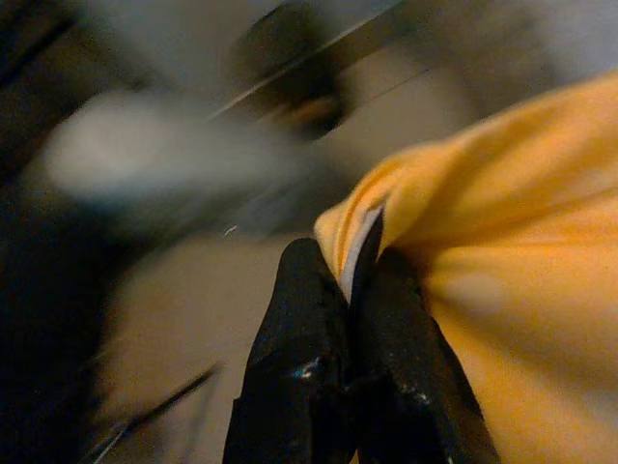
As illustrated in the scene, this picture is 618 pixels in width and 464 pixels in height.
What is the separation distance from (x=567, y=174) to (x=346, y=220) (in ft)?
0.130

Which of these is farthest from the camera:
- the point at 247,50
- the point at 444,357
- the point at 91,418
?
the point at 247,50

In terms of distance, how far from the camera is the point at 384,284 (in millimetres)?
69

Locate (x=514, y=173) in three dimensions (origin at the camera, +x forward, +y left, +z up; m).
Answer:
(0.068, -0.035, 0.010)

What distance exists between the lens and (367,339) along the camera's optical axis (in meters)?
0.063

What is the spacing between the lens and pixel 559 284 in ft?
0.213

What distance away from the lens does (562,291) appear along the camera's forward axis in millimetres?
65

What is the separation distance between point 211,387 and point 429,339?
33.12 inches

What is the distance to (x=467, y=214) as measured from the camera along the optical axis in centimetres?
7.4

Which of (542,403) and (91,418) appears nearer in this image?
(542,403)

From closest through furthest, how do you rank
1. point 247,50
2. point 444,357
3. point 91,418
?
point 444,357, point 91,418, point 247,50

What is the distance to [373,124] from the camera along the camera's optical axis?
0.880 metres

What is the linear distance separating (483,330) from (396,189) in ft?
0.105

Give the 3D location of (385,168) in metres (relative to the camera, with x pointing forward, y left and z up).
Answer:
(0.077, -0.015, 0.012)

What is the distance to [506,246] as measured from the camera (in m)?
0.076

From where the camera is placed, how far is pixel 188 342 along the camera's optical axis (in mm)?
889

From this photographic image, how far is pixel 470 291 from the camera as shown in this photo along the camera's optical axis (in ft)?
0.241

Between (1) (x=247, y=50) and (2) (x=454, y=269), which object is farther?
(1) (x=247, y=50)

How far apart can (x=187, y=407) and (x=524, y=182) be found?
0.896m

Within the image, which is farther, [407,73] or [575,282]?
[407,73]

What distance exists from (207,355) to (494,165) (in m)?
0.866

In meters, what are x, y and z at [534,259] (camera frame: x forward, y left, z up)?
(0.069, -0.040, -0.005)

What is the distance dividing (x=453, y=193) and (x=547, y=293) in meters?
0.023
